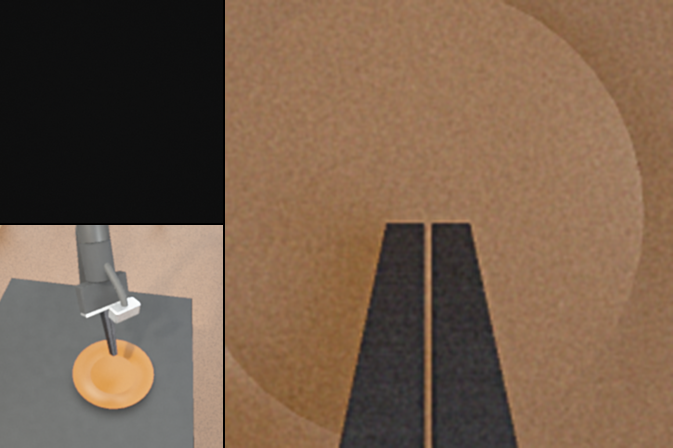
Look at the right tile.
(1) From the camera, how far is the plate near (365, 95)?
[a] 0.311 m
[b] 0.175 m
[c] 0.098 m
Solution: b
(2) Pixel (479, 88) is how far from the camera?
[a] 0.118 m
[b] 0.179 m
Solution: b
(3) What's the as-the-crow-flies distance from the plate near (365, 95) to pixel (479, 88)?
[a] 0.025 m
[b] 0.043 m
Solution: a
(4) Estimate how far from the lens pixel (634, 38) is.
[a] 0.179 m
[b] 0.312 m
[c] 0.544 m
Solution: a
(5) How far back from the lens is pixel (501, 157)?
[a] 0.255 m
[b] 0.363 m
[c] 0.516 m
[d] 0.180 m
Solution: d
